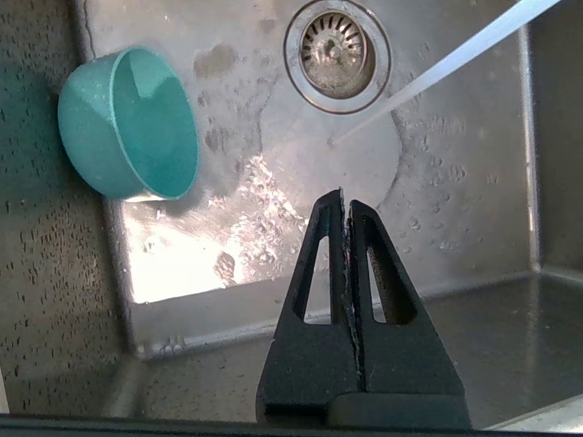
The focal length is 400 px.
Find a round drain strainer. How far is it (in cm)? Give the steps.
Position in the image: (336, 56)
Endpoints: (285, 56), (388, 56)
Size in pixels = 388 - 285 = 103 px
Physical size ≈ 9.4 cm
Distance from the camera = focal length · physical size / size in pixels = 400 · 9.4 / 103 = 36.5 cm
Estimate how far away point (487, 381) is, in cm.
24.8
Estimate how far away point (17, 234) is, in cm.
17.6
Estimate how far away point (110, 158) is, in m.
0.230
